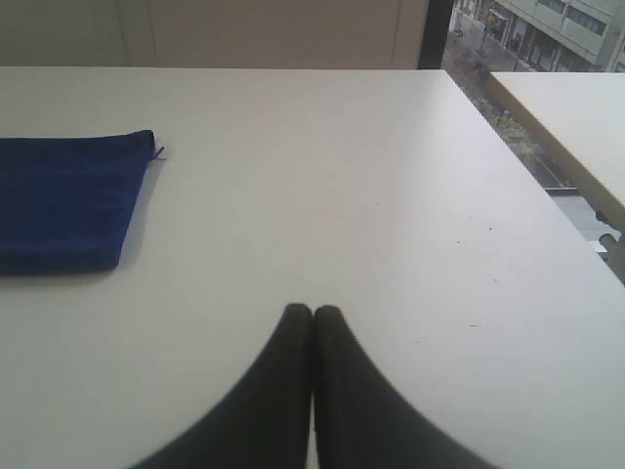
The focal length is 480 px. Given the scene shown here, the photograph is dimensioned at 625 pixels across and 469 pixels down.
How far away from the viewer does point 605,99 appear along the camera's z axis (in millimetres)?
714

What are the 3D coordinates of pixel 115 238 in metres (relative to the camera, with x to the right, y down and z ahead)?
(-0.152, 0.019, 0.377)

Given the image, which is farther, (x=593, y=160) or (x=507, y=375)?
(x=593, y=160)

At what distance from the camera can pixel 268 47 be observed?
93.7cm

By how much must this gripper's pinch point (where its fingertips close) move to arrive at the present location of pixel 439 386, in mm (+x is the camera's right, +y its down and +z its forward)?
(77, 70, 168)

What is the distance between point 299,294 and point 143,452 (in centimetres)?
13.9

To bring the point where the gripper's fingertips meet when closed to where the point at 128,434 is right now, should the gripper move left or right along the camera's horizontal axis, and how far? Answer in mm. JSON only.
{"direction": "left", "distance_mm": 98}

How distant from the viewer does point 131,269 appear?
0.366 metres

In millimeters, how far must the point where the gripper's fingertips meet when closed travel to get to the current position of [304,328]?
20

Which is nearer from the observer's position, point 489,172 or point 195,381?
point 195,381

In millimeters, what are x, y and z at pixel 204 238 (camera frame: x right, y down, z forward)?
(-87, 20, 394)

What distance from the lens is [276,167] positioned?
19.14 inches

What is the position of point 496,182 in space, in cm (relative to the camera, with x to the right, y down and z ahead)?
(18.1, -3.1, 47.2)

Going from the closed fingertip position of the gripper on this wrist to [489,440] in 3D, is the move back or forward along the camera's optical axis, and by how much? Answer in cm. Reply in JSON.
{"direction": "forward", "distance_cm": 14.2}

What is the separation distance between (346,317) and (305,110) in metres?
0.332

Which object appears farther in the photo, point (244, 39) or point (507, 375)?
point (244, 39)

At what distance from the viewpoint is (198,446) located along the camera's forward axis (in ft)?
0.204

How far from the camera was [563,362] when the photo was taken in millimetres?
303

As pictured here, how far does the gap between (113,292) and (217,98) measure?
1.122 feet

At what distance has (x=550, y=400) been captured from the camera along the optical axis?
0.925ft

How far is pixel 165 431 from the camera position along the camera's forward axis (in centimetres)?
26.4

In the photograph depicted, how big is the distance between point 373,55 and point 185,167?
64.1 centimetres

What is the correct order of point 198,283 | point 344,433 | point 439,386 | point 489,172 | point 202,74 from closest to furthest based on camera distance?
point 344,433 < point 439,386 < point 198,283 < point 489,172 < point 202,74

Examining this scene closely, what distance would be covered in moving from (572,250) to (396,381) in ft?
0.662

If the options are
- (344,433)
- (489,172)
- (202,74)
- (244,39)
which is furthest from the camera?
(244,39)

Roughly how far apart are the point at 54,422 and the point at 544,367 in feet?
0.944

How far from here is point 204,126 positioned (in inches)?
21.87
